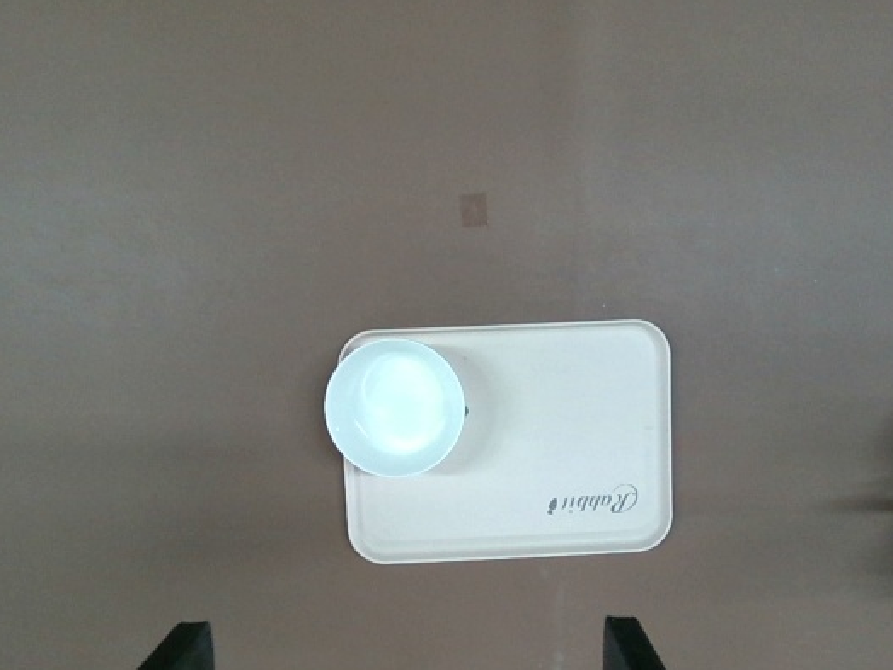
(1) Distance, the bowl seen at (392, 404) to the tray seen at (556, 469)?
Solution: Roughly 16.5 cm
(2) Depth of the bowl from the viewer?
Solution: Roughly 59.7 cm
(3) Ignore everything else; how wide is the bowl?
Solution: Roughly 12.2 cm
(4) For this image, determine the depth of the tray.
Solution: Roughly 62.1 cm
